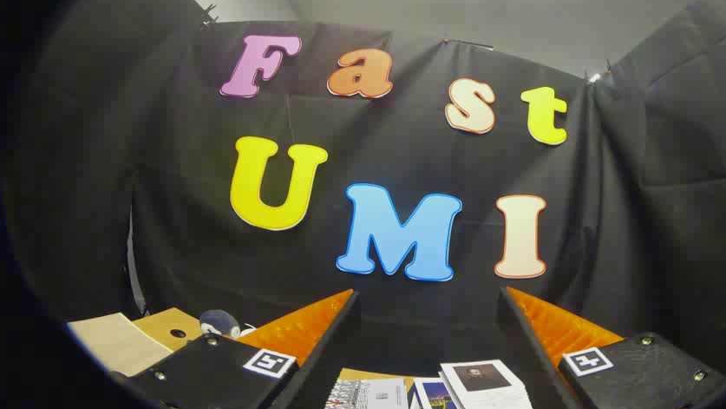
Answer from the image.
The photo places the point at (387, 384) at a depth of 55 cm.
The z-distance from the camera to the point at (253, 174) is 95 cm.
From where the picture was taken, the point at (673, 192) is about 43 cm away.
Along the camera's viewing axis, the point at (377, 15) is 200 cm out.
The depth of the point at (578, 191) is 86 cm.
The camera sees the point at (398, 188) at a depth of 92 cm.
